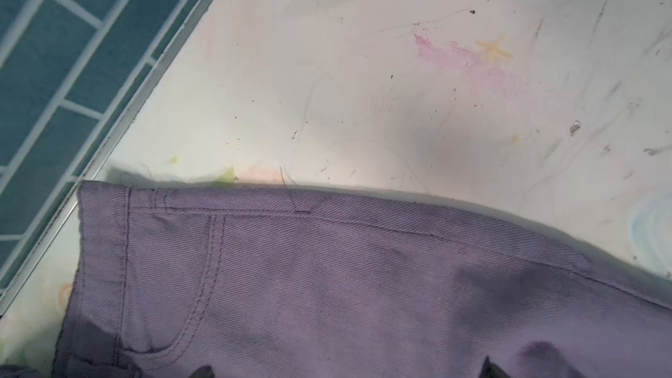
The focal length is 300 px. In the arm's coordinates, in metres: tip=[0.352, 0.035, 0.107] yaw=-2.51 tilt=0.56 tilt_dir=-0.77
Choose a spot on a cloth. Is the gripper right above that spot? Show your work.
Cloth: pixel (345, 305)
Spot straight below the gripper: (364, 291)
Offset right in the image ≈ -0.011 m
Offset up in the image ≈ -0.009 m
Image right, in the arm's axes = (cos(yaw), sin(yaw)) = (cos(-2.51), sin(-2.51)) = (-0.807, -0.590)
Image up, in the arm's axes = (-sin(yaw), cos(yaw)) = (0.590, -0.807)
Move = offset right * image right + offset up * image up = -0.011 * (-0.807, -0.590) + (-0.009) * (0.590, -0.807) = (0.004, 0.014) m
Goal = tip + move = (0.352, 0.035) + (0.004, 0.014) = (0.356, 0.049) m
Length of the move = sqrt(0.004^2 + 0.014^2) = 0.015 m
Lined up (within 0.02 m)? 0.015 < 0.02, so yes
